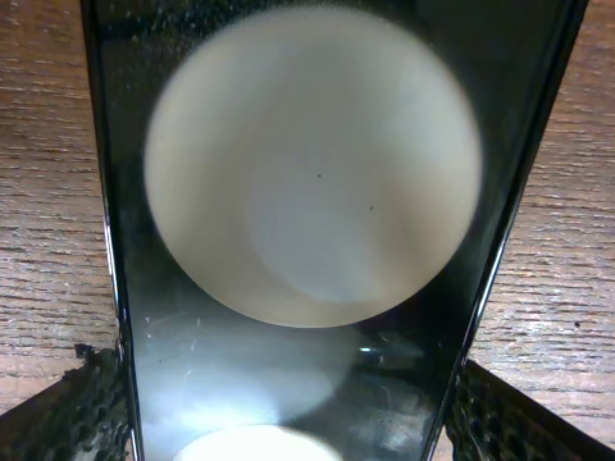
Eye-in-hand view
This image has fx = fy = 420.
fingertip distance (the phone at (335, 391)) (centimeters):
1.1
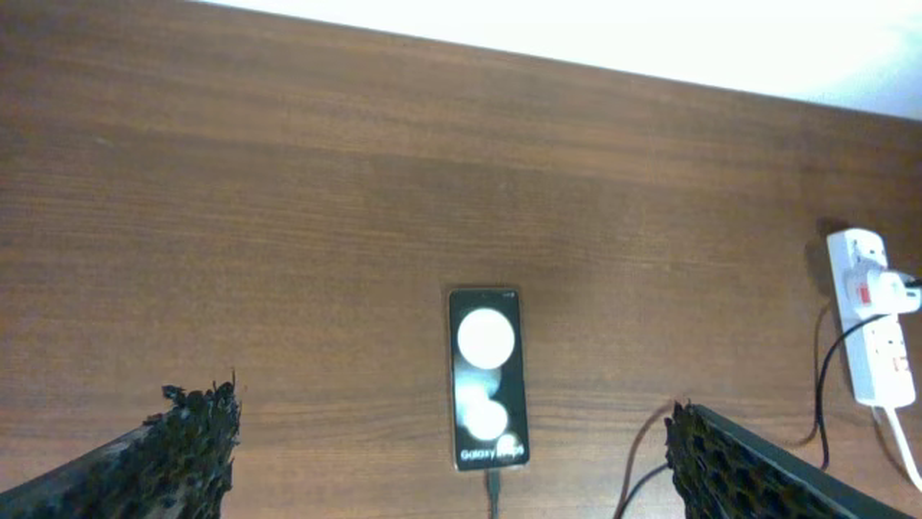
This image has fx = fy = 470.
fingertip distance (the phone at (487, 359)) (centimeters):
35.7
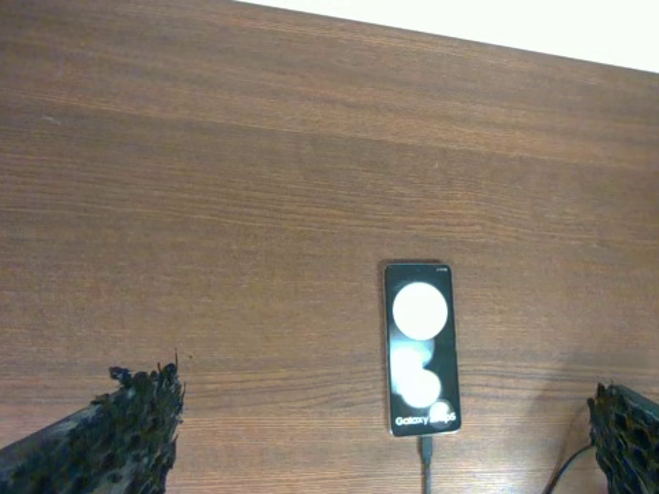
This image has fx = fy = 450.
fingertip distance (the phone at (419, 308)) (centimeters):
35.6
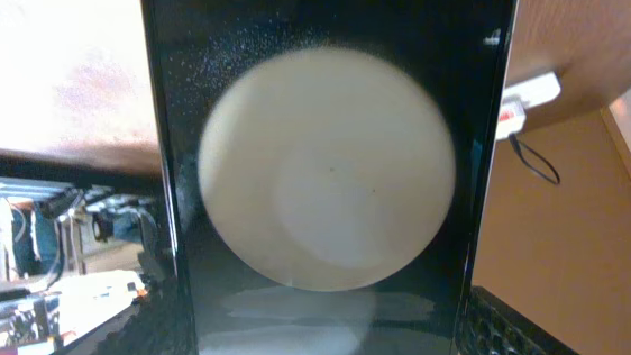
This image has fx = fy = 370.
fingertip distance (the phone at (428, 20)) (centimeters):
7.1
